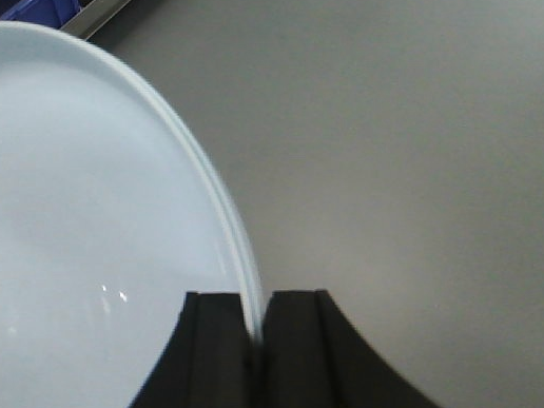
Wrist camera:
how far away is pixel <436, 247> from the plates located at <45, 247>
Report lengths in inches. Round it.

46

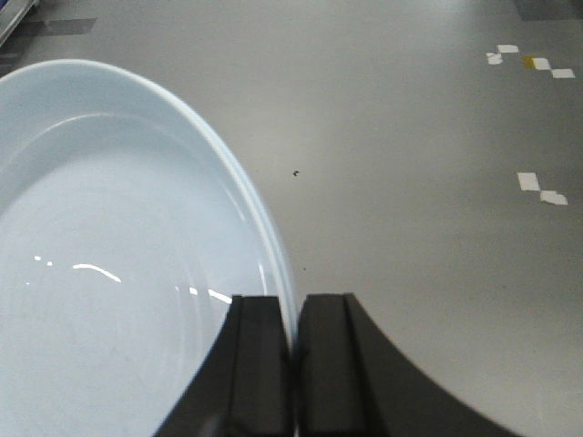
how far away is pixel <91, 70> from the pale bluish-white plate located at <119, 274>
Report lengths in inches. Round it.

3

